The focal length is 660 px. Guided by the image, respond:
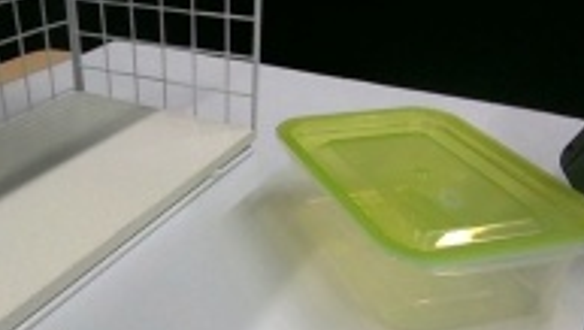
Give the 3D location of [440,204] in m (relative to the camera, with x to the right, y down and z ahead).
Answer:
(0.068, 0.019, 0.319)

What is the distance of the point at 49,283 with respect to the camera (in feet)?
0.931

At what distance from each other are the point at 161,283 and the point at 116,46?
39.3 cm

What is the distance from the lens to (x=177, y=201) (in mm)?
377

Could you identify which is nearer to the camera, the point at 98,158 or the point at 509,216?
the point at 509,216

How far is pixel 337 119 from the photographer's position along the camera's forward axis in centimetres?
38.7

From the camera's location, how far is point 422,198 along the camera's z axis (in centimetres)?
32.3

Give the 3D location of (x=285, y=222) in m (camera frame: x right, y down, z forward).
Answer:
(-0.004, 0.033, 0.375)

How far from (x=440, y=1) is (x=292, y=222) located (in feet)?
1.449

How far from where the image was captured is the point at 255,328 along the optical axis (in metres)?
0.289

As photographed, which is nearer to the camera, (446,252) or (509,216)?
(446,252)

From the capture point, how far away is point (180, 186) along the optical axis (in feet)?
1.238

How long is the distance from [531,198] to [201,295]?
16.0 cm

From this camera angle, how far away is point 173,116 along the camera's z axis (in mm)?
467

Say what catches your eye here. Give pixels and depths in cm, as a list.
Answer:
- translucent lime-green lidded container (419,192): 32.8 cm

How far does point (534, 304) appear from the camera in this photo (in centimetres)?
32.4

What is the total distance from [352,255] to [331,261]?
0.014 m

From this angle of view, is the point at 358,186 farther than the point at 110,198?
No
